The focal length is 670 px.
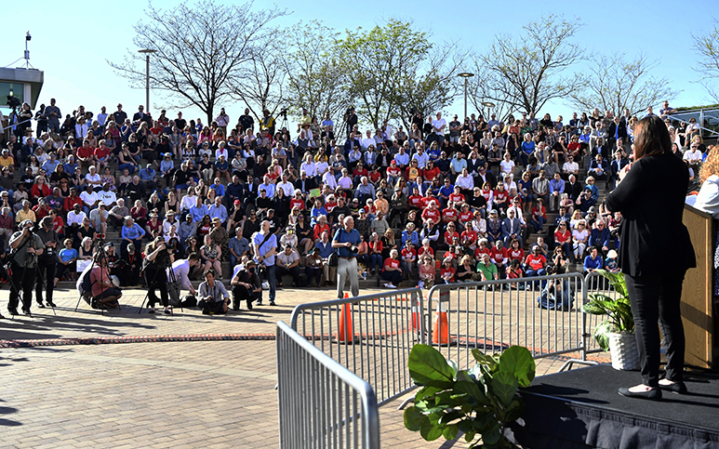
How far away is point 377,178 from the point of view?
23981 millimetres

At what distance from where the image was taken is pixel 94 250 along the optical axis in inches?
742

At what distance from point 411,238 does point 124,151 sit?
1150 centimetres

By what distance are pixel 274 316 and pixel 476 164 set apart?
41.4ft

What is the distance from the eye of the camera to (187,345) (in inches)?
408

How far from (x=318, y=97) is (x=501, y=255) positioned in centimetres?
2841

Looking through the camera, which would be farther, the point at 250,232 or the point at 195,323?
the point at 250,232

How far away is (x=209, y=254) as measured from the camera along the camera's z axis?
18.2 m

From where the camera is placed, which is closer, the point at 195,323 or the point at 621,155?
the point at 195,323

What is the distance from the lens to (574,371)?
5323mm

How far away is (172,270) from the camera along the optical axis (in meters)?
14.8

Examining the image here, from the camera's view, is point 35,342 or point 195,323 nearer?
point 35,342

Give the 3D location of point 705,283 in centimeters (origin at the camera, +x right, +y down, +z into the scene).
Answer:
(265, 45, 515)

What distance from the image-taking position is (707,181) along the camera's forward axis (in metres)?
5.13

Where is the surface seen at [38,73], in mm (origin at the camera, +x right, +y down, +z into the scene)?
(-16670, -7829, 35053)

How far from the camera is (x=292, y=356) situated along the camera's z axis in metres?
3.85

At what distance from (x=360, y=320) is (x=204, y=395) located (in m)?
2.14

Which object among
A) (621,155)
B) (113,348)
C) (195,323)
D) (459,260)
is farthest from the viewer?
(621,155)

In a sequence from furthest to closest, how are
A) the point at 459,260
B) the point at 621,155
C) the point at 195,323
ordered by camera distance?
the point at 621,155
the point at 459,260
the point at 195,323

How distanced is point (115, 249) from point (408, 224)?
8.91m

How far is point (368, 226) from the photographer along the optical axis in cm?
2073

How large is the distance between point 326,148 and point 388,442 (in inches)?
855

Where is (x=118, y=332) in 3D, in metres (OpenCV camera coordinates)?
(-4.12, 1.85, 11.55)
